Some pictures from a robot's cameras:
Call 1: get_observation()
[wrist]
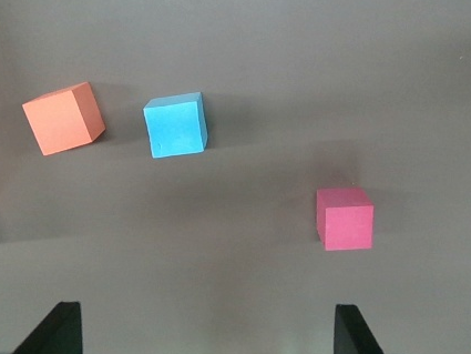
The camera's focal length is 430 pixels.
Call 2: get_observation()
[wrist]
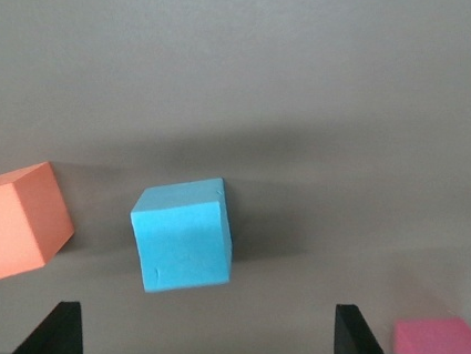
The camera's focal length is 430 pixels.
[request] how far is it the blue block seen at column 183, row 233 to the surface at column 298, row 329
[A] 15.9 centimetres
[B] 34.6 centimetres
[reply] A
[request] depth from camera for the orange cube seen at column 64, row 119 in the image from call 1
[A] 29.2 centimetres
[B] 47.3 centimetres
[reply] B
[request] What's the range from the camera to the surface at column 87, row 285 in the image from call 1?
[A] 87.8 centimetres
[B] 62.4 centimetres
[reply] B
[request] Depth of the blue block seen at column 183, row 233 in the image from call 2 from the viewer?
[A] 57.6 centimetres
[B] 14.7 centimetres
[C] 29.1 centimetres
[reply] C
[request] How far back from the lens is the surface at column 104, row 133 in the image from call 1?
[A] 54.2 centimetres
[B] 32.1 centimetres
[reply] A
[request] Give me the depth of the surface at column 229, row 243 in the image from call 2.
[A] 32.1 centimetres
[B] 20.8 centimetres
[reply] A
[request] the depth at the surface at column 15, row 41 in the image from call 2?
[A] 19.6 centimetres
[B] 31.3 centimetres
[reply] B
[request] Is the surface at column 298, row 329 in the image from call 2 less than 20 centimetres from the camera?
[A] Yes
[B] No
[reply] B
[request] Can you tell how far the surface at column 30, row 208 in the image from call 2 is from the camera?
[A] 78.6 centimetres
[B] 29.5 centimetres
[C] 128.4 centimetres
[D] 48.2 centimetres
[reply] B
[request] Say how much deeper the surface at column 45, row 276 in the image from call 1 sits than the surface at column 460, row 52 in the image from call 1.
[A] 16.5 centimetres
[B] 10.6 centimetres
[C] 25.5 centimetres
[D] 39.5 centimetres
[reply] B
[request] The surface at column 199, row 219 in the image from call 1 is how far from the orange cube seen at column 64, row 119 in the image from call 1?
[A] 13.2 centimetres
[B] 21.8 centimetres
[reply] B
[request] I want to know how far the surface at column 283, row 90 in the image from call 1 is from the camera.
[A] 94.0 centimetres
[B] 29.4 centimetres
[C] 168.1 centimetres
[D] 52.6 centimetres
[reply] D
